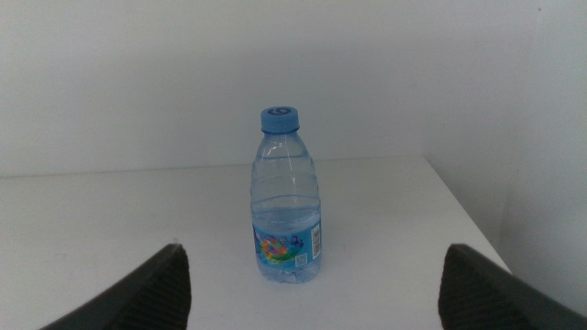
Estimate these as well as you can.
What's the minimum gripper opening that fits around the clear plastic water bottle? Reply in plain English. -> About 2.4 inches, judging by the image.
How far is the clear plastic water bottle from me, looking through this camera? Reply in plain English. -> The depth is 14.3 inches.
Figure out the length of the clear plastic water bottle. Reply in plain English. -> Maybe 6.5 inches.
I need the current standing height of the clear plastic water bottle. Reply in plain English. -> I'd say 6.6 inches.
